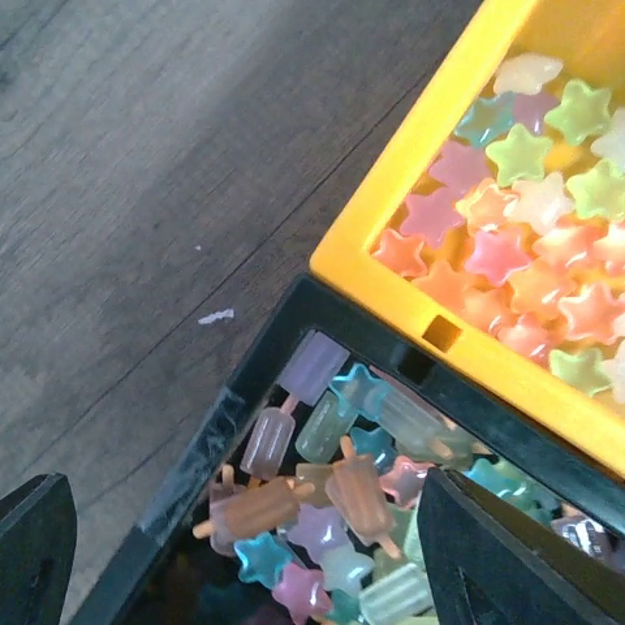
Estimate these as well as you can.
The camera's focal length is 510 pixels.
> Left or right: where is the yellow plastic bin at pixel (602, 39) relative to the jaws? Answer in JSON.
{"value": "right"}
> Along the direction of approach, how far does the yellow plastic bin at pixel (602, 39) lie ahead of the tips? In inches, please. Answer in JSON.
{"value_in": 4.2}
